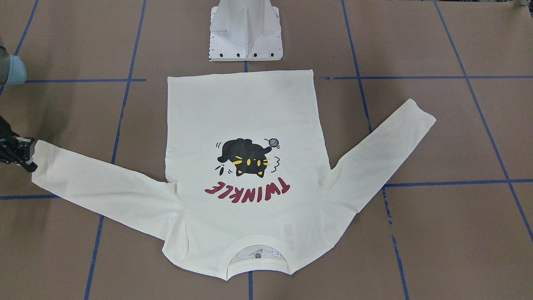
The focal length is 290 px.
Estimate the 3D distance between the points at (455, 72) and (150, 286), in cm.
122.2
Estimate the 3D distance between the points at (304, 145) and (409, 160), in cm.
33.0
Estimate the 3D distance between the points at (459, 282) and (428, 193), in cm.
24.0
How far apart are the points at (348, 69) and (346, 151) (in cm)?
33.3
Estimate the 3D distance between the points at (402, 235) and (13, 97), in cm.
126.7
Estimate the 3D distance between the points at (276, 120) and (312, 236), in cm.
37.6
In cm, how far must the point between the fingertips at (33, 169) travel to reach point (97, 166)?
14.8
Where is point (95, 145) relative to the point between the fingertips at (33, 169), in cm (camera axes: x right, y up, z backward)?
10.8, 6.7, -10.2
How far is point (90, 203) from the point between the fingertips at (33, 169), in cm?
17.1
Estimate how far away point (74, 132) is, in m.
0.88
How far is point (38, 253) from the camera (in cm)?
74.0
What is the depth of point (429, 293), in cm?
74.7
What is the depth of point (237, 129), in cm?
90.8
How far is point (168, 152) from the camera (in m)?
0.86
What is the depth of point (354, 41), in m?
1.09
